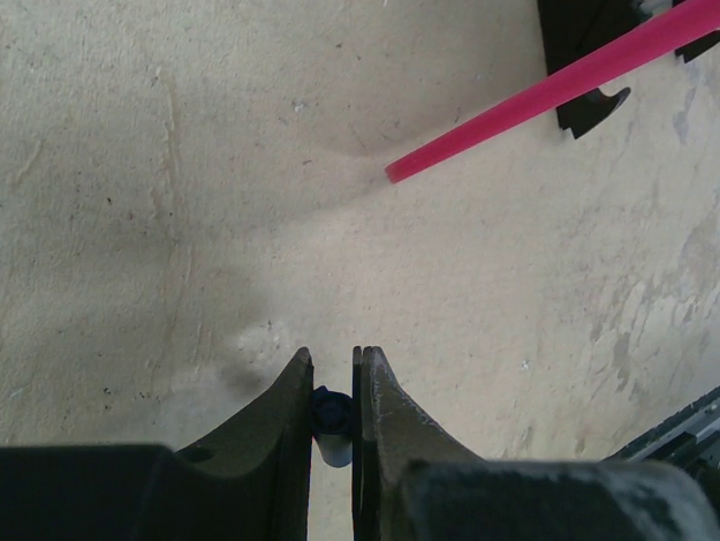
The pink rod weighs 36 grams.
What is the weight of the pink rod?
The pink rod weighs 36 grams.

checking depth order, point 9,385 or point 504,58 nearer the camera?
point 9,385

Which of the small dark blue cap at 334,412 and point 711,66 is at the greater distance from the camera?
point 711,66

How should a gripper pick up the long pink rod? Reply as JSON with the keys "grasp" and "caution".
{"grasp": "close the jaws across its narrow width, near the middle of its length if it can be reached", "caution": "squeeze gently and keep clear of the black hooked part beside it"}

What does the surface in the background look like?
It is a worn, pale beige surface with scuffs, specks and patchy marks.

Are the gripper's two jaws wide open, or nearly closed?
The two jaws are nearly closed, with only a narrow gap between them.

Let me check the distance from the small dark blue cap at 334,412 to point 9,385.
82 millimetres

